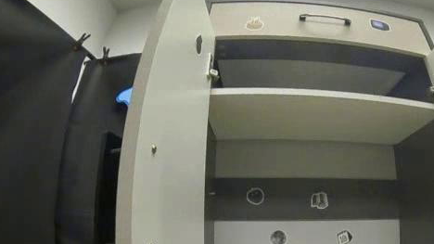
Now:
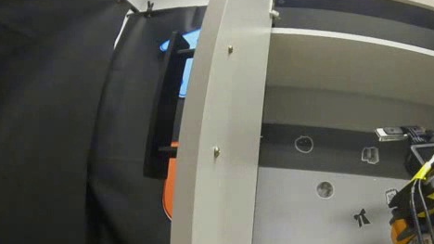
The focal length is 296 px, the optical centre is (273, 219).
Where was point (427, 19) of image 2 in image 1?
[365, 58]
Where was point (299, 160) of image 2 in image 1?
[252, 211]
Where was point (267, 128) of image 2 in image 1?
[217, 183]
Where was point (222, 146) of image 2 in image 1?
[155, 236]
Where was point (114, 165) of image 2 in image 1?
[80, 219]
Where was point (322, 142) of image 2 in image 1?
[270, 191]
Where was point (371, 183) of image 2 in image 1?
[322, 227]
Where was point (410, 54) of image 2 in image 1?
[345, 101]
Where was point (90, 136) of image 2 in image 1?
[55, 191]
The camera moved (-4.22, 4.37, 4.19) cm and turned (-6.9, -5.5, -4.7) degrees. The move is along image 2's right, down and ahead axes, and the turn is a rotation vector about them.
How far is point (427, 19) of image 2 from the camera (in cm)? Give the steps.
Same point in image 1: (365, 58)
Lens distortion: too large to triangulate
Depth ≈ 44.1 cm
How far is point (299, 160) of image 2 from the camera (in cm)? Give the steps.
Same point in image 1: (252, 211)
Lens distortion: too large to triangulate
Depth ≈ 67.4 cm
